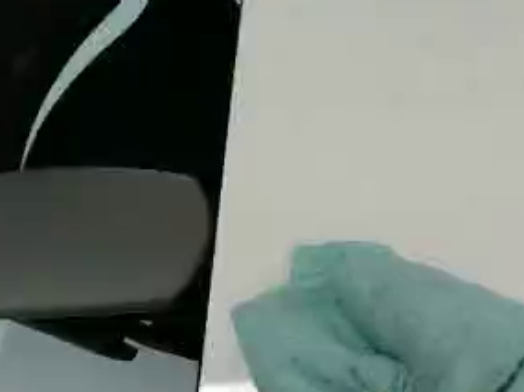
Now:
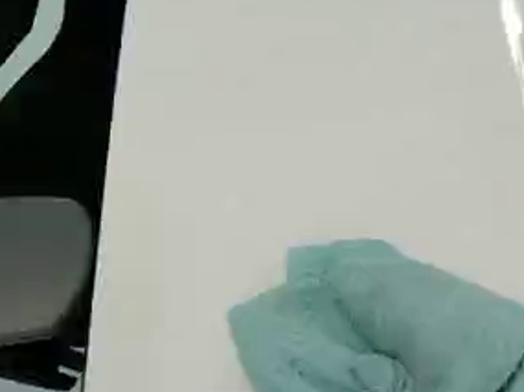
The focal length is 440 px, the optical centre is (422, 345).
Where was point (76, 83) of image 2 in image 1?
[158, 61]
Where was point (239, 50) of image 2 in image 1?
[356, 42]
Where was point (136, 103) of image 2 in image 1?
[253, 87]
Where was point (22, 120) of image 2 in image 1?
[104, 93]
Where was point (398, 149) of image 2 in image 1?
[512, 153]
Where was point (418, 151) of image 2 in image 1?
out of view
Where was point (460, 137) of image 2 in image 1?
out of view
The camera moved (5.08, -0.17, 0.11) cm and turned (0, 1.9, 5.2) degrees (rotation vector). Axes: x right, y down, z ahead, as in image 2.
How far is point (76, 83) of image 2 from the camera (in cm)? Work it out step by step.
Same point in image 1: (158, 61)
Lens distortion: too large to triangulate
Depth by eye ≈ 57.5 cm
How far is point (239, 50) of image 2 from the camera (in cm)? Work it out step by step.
Same point in image 1: (356, 42)
Lens distortion: small
Without the rotation = (356, 42) rotated by (0, -1.9, -5.2) degrees = (314, 48)
Disparity in x = 314 - 239 = 75 px
Pixels from centre = 314 - 422 = -108 px
Depth = (focal length · move right - pixels from centre · move ahead) / disparity = (440 · 5.08 - (-108) · 0.11) / 75 = (2235.2 - (-11.88)) / 75 = 2247.08 / 75 = 30.0 cm
